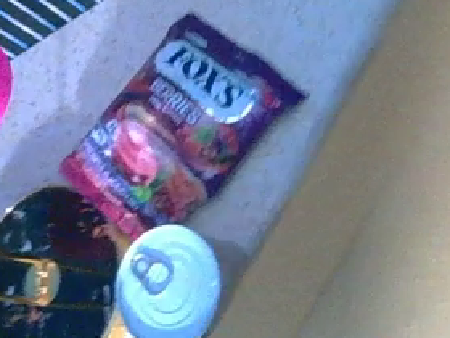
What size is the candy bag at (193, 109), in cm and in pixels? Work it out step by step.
True size ≈ 16.5 cm
Edges: (102, 210), (248, 51)
Size in the image = √((248 − 102)² + (210 − 51)²) = 216 px
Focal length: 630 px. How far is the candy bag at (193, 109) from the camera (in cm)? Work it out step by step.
Depth = focal length × true size / size in the image = 630 × 16.5 / 216 = 48.1 cm
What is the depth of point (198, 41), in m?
0.497
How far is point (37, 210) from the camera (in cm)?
51.6
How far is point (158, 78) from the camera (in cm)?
48.0
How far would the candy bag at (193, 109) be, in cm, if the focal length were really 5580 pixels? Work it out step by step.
Depth = focal length × true size / size in the image = 5580 × 16.5 / 216 = 426.2 cm
